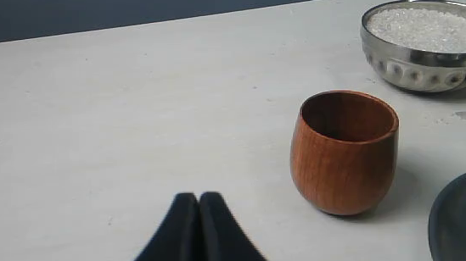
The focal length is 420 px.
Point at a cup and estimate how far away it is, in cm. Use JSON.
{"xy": [344, 147], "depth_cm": 27.6}
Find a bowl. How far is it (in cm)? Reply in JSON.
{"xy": [412, 69], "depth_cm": 40.8}
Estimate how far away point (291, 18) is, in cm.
64.8
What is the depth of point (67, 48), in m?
0.625
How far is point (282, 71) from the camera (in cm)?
51.5
